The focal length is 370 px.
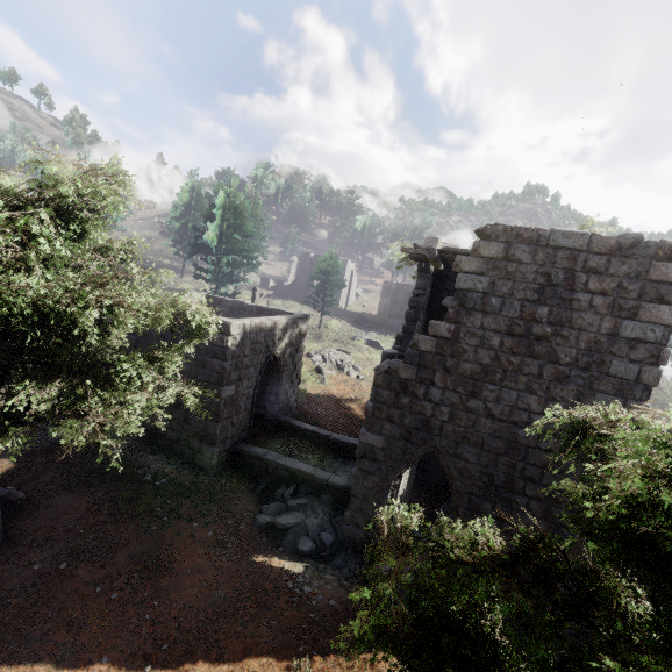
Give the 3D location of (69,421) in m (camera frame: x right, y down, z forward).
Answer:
(-4.11, 1.32, 5.67)

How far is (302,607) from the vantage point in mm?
8418

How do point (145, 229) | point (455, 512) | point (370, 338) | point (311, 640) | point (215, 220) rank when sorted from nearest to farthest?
1. point (311, 640)
2. point (455, 512)
3. point (215, 220)
4. point (370, 338)
5. point (145, 229)

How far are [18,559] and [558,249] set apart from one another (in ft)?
44.4

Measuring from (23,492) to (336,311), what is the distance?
38.0 meters

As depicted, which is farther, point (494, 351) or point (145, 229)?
point (145, 229)

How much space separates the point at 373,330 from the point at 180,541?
3520 centimetres

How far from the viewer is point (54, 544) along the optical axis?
8.34 meters

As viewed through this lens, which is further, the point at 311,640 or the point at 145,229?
the point at 145,229

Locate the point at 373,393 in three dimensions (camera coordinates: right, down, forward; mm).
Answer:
(1029, 1579, 10077)

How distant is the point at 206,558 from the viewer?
8.97 meters

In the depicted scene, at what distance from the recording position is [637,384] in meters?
8.01

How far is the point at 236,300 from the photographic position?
17.9m

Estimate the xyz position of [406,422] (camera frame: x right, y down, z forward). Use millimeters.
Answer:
(1869, 2314, 9828)

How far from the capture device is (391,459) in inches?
396

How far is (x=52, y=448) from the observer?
11.4 m

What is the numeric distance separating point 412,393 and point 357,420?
1027 centimetres

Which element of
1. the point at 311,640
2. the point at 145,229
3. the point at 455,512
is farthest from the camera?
the point at 145,229

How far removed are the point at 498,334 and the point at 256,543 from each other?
27.4 feet

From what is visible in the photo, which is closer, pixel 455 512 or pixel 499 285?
pixel 499 285

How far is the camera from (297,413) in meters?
17.6

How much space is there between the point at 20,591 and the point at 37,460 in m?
4.66

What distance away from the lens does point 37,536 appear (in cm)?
843
